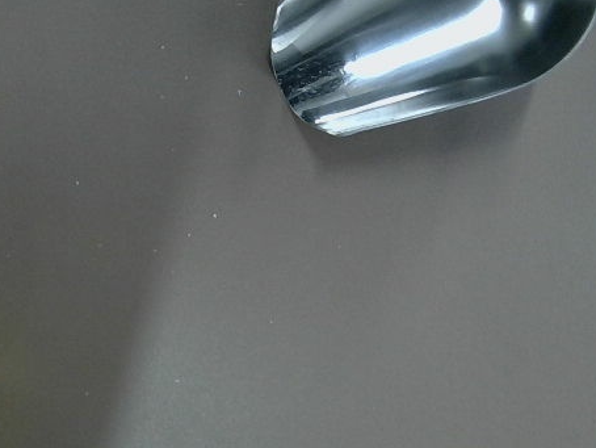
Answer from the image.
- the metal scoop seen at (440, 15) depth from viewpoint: 0.29m
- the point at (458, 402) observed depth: 0.32m
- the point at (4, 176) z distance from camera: 0.30m
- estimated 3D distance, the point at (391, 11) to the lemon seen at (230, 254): not in view
